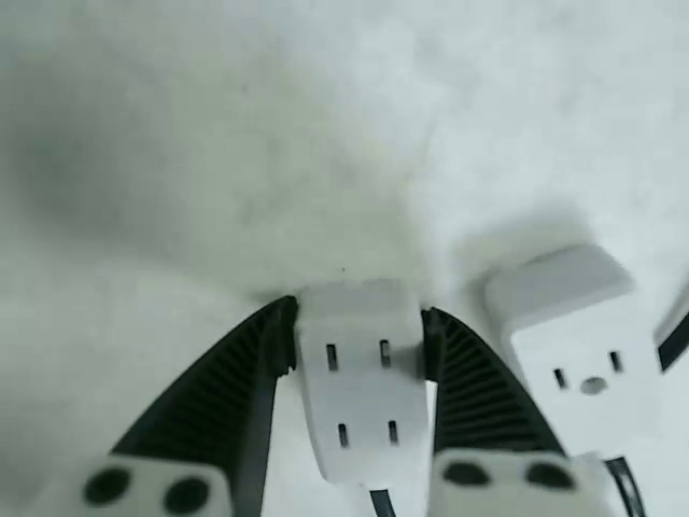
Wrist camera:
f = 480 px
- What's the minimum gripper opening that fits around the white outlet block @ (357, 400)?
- About 3.1cm
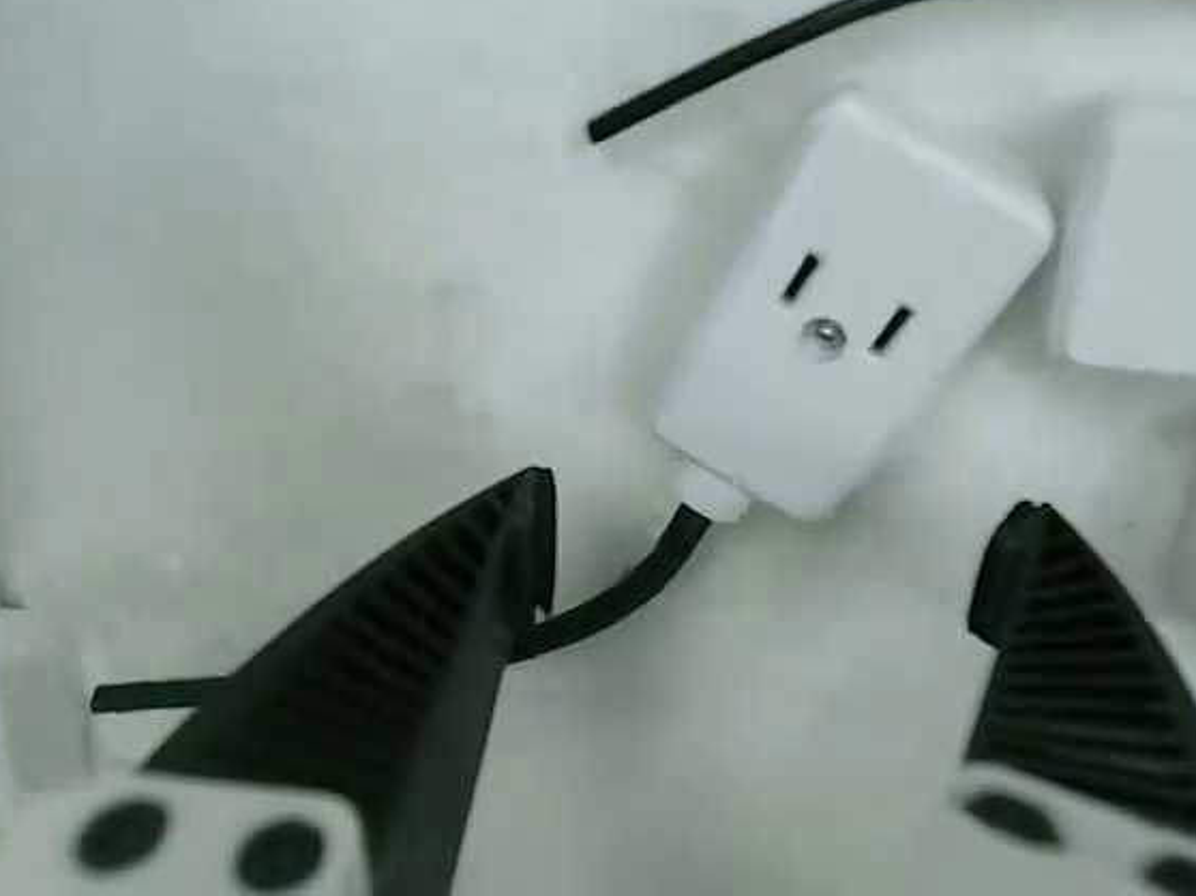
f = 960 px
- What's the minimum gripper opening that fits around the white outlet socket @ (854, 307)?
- About 3.1cm
